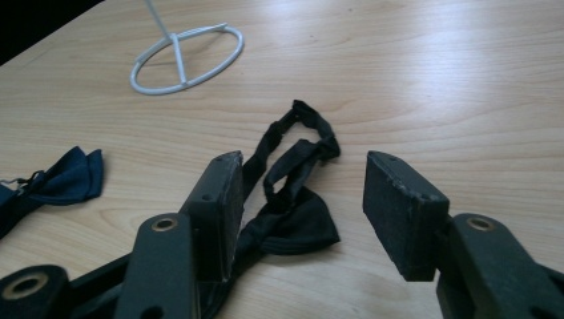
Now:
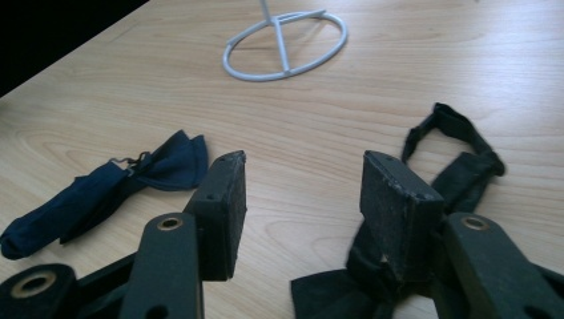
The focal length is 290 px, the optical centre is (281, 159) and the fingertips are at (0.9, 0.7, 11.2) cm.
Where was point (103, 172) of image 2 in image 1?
out of view
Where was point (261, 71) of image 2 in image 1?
[164, 84]
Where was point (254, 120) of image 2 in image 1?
[152, 130]
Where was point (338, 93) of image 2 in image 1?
[227, 99]
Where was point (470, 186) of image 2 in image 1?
[299, 166]
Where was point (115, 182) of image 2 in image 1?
[2, 203]
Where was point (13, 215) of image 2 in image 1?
out of view
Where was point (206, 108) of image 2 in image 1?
[110, 124]
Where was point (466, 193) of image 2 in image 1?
[298, 173]
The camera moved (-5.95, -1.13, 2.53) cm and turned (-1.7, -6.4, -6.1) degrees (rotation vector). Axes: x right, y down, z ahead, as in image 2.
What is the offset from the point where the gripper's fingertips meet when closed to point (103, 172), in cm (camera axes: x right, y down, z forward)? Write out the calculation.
In image 1: out of view, so can't triangulate
Estimated depth ≈ 19.4 cm
Right of the camera = (x - centre x) * depth / focal length = (103 - 281) * 19.4 / 290 = -11.9 cm
Down from the camera = (y - centre y) * depth / focal length = (172 - 159) * 19.4 / 290 = 0.9 cm
Offset = (right, down, depth) - fingertips = (-11.9, 0.9, 19.4) - (0.9, 0.7, 11.2) = (-12.8, 0.2, 8.2) cm
Between the fingers? no
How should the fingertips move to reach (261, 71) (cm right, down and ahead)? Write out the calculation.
In image 1: (164, 84)
Lens distortion: small
Without the rotation = (164, 84) rotated by (1.7, 6.4, 6.1) degrees = (208, 68)
Shift in x = 208 - 261 = -53 px
Pixels from centre = 208 - 281 = -73 px
Depth = (focal length * move right - pixels from centre * move ahead) / shift = (290 * (-5.95) - (-73) * 2.53) / (-53) = (-1725.5 - (-184.69)) / (-53) = -1540.81 / (-53) = 29.1 cm
Right of the camera = (x - centre x) * depth / focal length = (261 - 281) * 29.1 / 290 = -2.0 cm
Down from the camera = (y - centre y) * depth / focal length = (71 - 159) * 29.1 / 290 = -8.8 cm
Offset = (right, down, depth) - fingertips = (-2.0, -8.8, 29.1) - (0.9, 0.7, 11.2) = (-2.9, -9.5, 17.9) cm
Between the fingers? no
